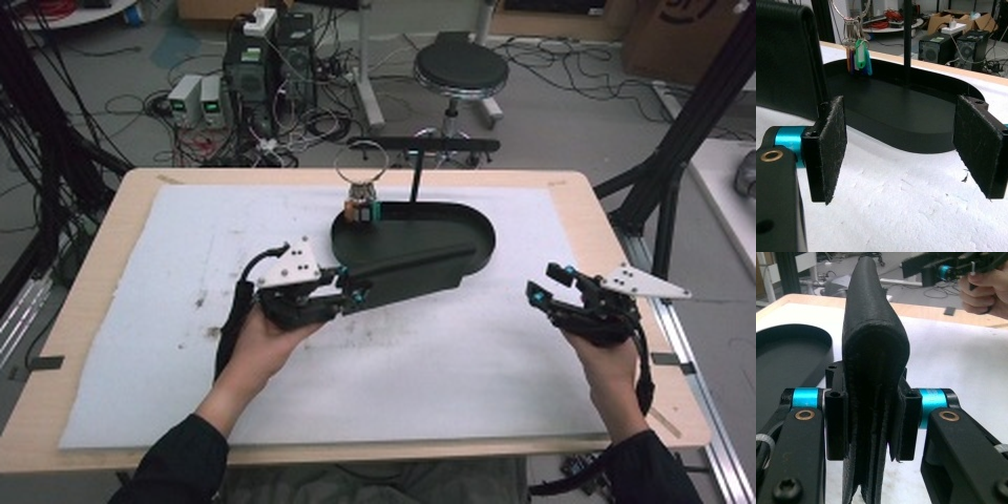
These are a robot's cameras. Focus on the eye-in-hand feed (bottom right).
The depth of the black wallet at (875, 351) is 3.0 inches.
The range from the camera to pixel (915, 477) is 8.7 inches.
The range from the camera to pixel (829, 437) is 3.2 inches.
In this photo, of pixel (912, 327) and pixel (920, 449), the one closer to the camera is pixel (920, 449).
